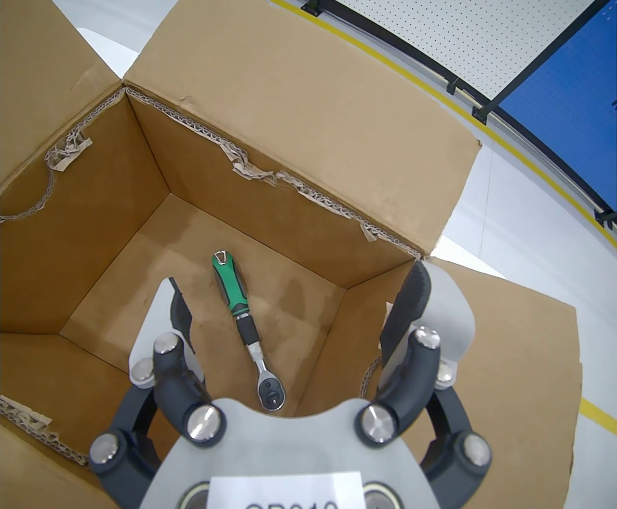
What's the as-the-crow-flies distance from point [352, 114] to the green-handled ratchet @ [243, 327], in metres? Digits only. 0.25
Distance from camera: which is greater, the white label @ [284, 492] or point [140, 222]? point [140, 222]
need distance the white label @ [284, 492] to point [47, 235]
(in metres) Digits only. 0.26
what depth is the green-handled ratchet @ [243, 327] at
(in metres) Digits only. 0.28
Quick sanity check: point [128, 150] more than 0.32 metres out from the camera? True or false? False.
Depth difference? point [291, 254] vs. point [352, 114]. (in metres) Digits only. 0.13
